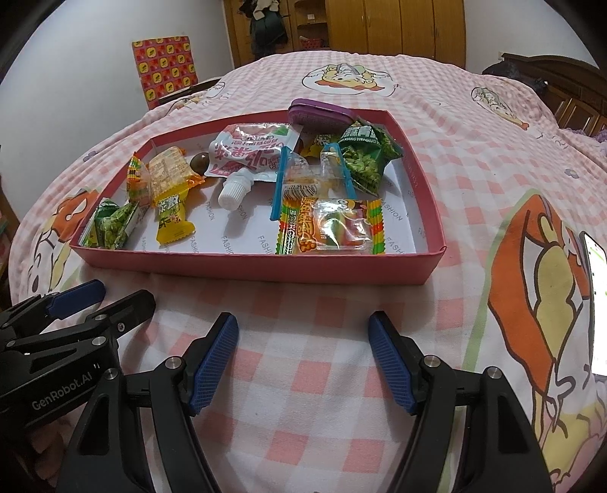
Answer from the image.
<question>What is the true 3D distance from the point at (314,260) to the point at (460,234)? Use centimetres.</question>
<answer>Around 10.4 centimetres</answer>
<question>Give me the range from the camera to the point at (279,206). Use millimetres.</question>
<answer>Around 152 millimetres</answer>
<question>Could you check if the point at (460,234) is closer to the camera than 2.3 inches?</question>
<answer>No</answer>
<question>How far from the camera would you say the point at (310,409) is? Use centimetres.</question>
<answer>Around 8.7 centimetres</answer>
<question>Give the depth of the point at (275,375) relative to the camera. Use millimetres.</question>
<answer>Around 99 millimetres</answer>
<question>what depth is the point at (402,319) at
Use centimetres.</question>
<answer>Around 10.7 centimetres</answer>
